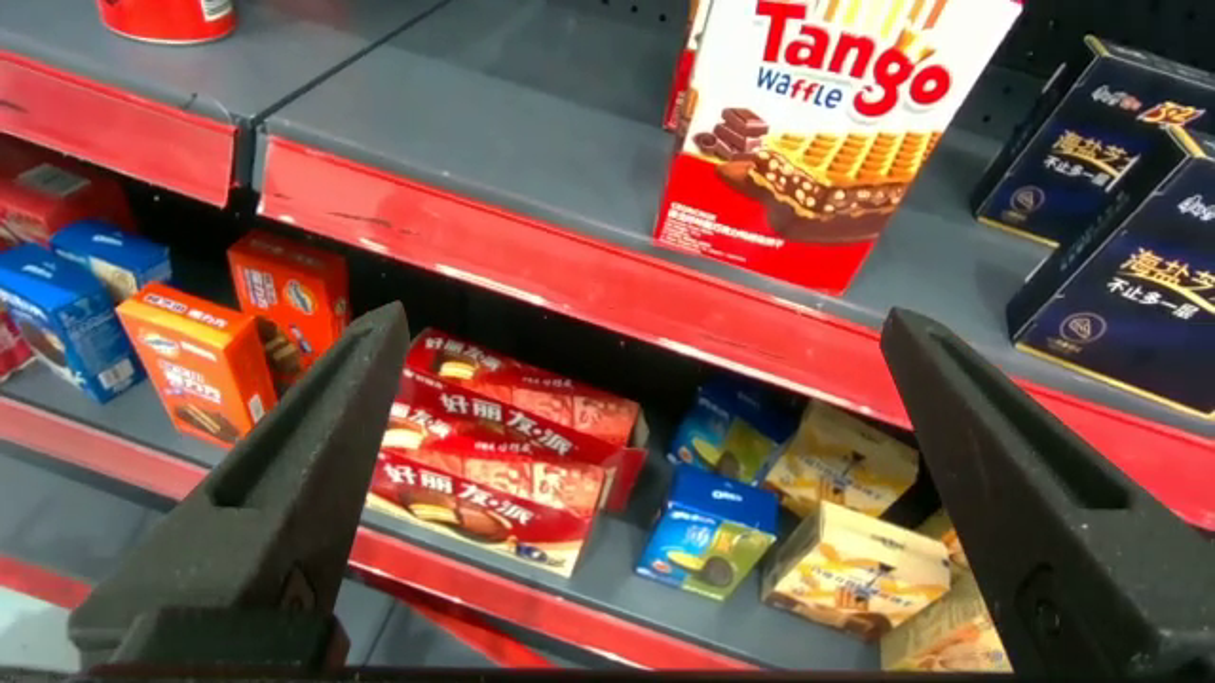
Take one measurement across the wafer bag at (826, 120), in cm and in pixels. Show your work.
True size ~ 10.3 cm
Edge pixels: (689, 83), (932, 149)
Size in pixels = sqrt((932 - 689)**2 + (149 - 83)**2) = 252 px
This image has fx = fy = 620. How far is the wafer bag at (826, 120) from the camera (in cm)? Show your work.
Depth = focal length * true size / size in pixels = 620 * 10.3 / 252 = 25.3 cm
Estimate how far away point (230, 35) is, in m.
0.356
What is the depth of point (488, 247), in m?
0.301
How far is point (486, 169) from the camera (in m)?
0.310
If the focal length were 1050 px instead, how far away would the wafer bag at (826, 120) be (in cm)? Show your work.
Depth = focal length * true size / size in pixels = 1050 * 10.3 / 252 = 42.9 cm
